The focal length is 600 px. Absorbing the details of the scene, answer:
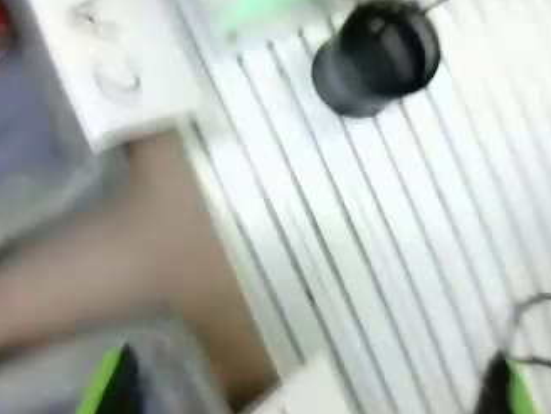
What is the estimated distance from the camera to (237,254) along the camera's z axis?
391 millimetres

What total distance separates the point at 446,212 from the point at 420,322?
0.259 ft

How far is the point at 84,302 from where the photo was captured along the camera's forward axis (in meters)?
0.369

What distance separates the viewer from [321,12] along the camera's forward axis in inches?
16.47

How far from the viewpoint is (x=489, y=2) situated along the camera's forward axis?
442 mm

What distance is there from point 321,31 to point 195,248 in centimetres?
17.5

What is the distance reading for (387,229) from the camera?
40.9cm

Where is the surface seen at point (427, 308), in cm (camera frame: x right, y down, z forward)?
(10.6, 7.0, 40.8)

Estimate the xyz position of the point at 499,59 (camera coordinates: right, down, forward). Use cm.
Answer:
(17.2, -11.5, 43.8)

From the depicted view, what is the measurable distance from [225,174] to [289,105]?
0.065 metres

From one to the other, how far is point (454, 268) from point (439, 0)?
0.200 metres

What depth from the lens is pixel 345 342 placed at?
0.395 metres

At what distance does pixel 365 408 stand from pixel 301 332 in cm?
7.0

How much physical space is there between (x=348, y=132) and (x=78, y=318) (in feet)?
0.717

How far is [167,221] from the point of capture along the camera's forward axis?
0.386 metres

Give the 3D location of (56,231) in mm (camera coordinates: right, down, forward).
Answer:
(-140, 14, 371)

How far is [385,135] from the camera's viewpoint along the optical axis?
1.365 ft

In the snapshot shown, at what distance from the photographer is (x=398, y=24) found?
341 millimetres
